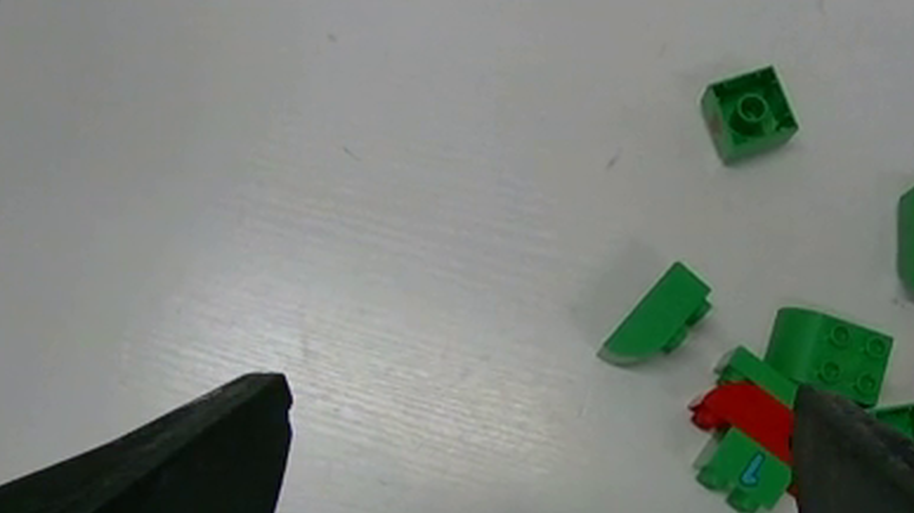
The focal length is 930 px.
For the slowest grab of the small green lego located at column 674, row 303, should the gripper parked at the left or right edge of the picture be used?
left
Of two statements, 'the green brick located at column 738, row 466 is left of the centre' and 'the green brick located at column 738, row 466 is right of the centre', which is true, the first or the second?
the second
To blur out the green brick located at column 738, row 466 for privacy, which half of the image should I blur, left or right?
right
